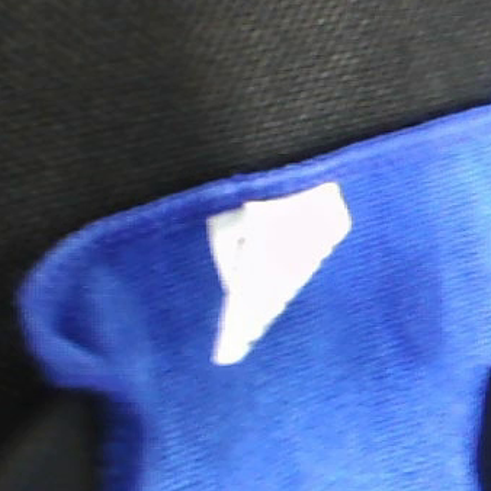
The distance from the camera to the tag is 13 cm.
